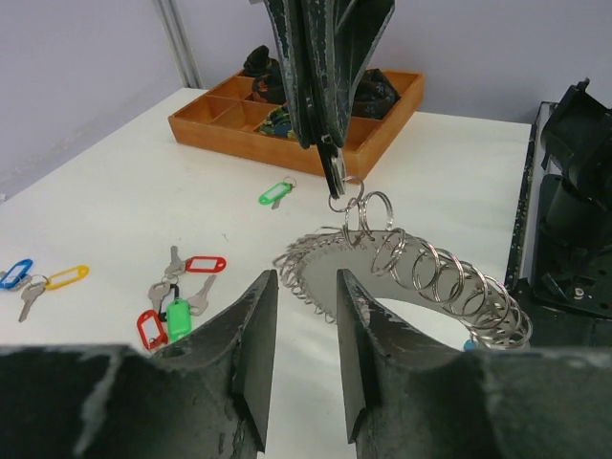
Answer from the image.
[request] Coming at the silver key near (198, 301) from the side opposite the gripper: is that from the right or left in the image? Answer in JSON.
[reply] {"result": "left"}
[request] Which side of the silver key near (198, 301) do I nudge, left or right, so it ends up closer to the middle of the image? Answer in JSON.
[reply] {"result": "left"}
